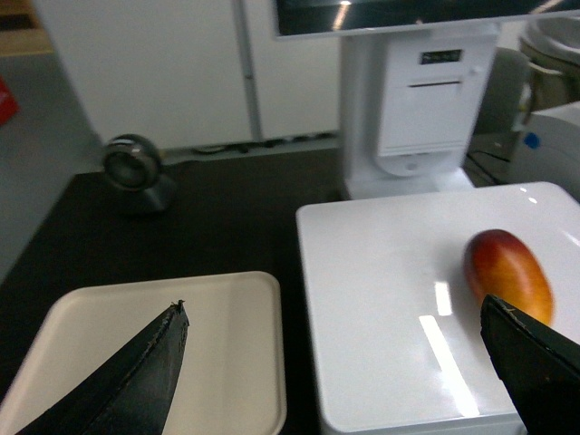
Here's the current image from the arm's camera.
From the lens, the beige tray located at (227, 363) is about 41.7 cm away.
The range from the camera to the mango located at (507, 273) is 32.0 cm.
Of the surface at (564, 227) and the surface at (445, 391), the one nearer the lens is the surface at (445, 391).
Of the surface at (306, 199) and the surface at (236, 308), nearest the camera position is the surface at (236, 308).
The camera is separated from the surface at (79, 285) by 51.9 cm.
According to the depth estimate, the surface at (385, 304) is 36.5 cm from the camera.
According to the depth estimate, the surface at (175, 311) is 9.2 cm from the camera.
